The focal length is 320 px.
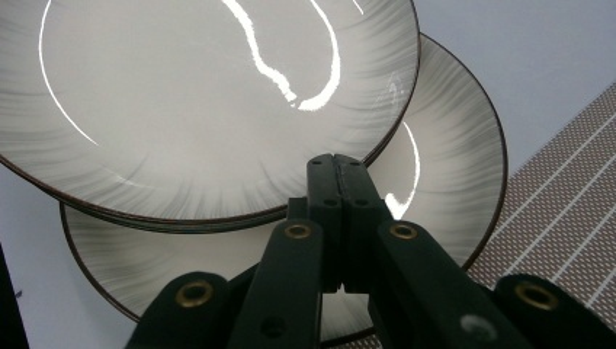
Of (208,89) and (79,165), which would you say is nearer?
(79,165)

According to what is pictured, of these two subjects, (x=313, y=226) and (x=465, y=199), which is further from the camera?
(x=465, y=199)

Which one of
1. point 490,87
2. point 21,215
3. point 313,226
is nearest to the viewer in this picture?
point 313,226

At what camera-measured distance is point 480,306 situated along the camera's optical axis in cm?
5.0

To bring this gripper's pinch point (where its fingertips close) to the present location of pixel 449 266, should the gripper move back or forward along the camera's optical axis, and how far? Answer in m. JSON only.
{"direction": "back", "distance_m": 0.053}

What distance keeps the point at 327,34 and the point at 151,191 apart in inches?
4.99

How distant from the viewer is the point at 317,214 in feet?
0.262

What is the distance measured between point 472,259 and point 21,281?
174 millimetres

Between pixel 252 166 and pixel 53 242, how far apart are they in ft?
0.310

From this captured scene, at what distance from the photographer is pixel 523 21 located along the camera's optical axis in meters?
0.228

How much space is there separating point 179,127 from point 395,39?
0.397 feet

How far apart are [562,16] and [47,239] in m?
0.349

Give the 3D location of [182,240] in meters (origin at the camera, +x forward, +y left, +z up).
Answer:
(0.130, 0.051, -0.027)

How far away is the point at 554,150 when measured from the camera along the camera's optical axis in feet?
0.537

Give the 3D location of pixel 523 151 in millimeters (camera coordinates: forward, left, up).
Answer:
(164, -114, 12)

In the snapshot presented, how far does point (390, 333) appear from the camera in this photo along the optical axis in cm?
6.6

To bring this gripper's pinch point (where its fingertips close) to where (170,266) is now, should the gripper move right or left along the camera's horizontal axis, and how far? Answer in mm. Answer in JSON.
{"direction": "left", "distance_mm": 60}

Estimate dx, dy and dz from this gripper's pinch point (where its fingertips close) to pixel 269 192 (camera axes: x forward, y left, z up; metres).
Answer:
(0.033, 0.026, 0.000)

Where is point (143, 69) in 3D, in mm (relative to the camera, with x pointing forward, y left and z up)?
(167, 87, 57)

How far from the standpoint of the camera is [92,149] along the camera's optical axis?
0.471ft

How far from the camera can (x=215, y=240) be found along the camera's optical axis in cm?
13.2

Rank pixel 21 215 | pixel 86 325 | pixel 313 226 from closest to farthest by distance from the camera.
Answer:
pixel 313 226
pixel 86 325
pixel 21 215

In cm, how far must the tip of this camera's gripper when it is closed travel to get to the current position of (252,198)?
4.6

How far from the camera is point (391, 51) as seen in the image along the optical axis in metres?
0.162

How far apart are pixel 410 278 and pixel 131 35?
0.599ft

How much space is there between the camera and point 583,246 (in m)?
0.135

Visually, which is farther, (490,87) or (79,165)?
(490,87)
